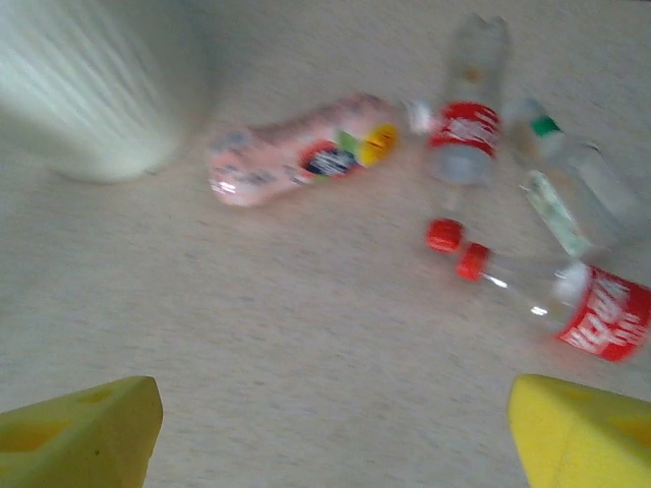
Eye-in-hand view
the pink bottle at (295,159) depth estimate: 13.7 inches
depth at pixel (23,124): 12.5 inches
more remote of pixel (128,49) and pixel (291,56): pixel (291,56)
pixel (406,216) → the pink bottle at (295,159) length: 4.6 inches
